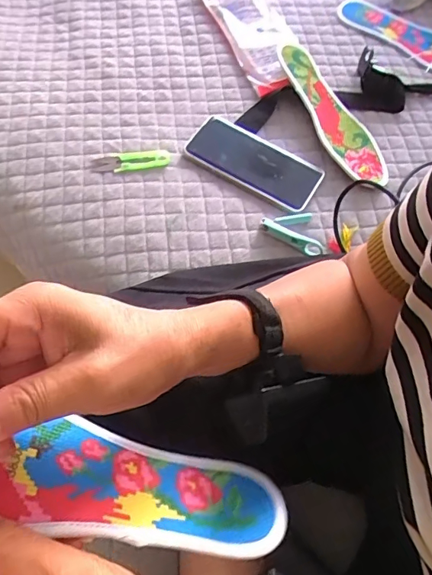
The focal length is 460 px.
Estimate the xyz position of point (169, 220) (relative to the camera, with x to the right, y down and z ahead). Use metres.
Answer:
(-0.053, -0.076, 0.525)

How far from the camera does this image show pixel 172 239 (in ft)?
1.693

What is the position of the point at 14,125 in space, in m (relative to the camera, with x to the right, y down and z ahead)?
(-0.252, -0.202, 0.576)

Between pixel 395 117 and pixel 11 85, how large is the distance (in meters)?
0.518

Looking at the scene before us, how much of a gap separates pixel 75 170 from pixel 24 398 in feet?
1.328

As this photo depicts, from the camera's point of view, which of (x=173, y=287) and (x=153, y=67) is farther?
(x=153, y=67)

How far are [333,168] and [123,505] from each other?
1.555 ft

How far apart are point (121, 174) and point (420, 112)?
0.426 meters

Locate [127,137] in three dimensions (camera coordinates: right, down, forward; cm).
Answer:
(-11.0, -18.7, 57.6)

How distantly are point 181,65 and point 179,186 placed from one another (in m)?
0.221

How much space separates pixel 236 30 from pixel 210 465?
0.642 meters

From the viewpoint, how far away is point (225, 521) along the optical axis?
267 mm

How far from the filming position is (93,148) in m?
0.562

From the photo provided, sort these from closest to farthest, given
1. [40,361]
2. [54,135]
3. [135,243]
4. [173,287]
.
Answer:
[40,361]
[173,287]
[135,243]
[54,135]

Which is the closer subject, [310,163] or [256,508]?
[256,508]

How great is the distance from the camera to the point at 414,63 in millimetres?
702

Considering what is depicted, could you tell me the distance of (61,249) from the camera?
51.0 centimetres

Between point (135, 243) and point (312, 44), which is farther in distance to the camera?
point (312, 44)

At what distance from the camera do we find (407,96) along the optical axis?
651 mm

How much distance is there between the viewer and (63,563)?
19.0cm

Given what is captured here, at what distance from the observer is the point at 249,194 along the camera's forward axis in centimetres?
55.5

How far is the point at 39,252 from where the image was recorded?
526mm

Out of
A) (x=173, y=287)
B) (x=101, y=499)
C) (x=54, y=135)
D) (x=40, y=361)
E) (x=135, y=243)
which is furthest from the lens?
(x=54, y=135)
